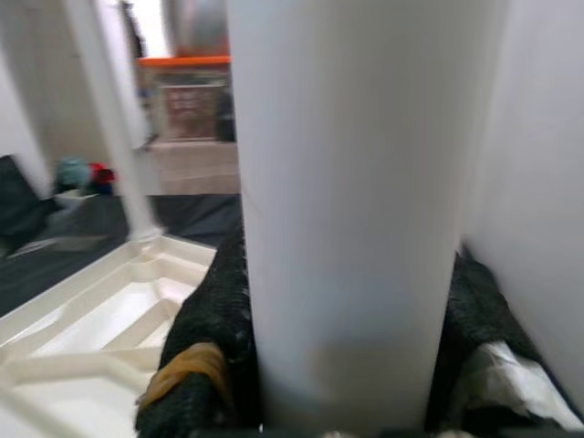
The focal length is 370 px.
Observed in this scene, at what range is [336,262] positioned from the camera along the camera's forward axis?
5.6cm

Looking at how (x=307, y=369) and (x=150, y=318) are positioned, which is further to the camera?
(x=150, y=318)

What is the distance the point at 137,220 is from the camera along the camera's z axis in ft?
1.97

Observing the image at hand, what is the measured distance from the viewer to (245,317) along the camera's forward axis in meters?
0.06

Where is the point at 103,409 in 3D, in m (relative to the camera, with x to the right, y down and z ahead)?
(-0.191, 0.196, 0.373)

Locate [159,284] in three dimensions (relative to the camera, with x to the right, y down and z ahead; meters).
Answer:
(-0.204, 0.104, 0.569)

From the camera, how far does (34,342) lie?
1.455 feet

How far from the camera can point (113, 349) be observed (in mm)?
442

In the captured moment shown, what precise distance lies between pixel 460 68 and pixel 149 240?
2.042 ft

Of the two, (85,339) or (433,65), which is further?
(85,339)

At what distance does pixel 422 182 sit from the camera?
0.06 meters

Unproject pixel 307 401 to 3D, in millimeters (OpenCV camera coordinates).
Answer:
(3, 30, 59)

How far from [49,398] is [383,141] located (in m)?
0.46

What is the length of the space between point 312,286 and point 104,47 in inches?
21.93

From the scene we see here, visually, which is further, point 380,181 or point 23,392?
point 23,392

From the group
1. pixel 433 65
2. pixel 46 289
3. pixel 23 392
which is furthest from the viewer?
pixel 46 289

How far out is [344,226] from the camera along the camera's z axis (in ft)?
0.19

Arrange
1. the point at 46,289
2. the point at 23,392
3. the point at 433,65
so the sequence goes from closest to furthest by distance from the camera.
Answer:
the point at 433,65 → the point at 23,392 → the point at 46,289

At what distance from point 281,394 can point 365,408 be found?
0.045 ft

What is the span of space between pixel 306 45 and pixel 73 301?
1.902 feet

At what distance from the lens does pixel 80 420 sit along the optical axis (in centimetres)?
35.8

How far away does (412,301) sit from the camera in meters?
0.06
